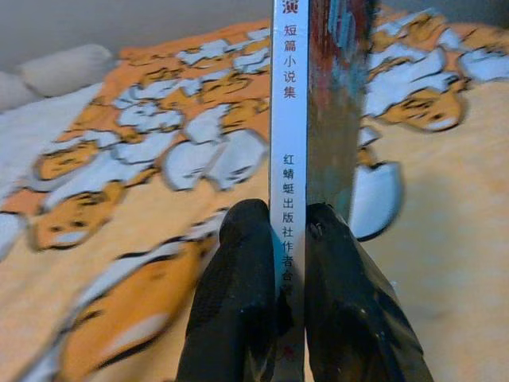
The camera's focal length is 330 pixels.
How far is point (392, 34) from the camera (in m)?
0.757
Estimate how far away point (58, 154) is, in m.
0.624
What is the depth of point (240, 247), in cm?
7.3
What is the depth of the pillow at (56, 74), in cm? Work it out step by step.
Physical size: about 27.1 cm
Endpoints: (26, 83), (112, 58)
Size in pixels = sqrt((112 - 26)^2 + (83 - 58)^2) = 90 px
Distance from the camera = focal length * physical size / size in pixels = 330 * 27.1 / 90 = 99.4 cm
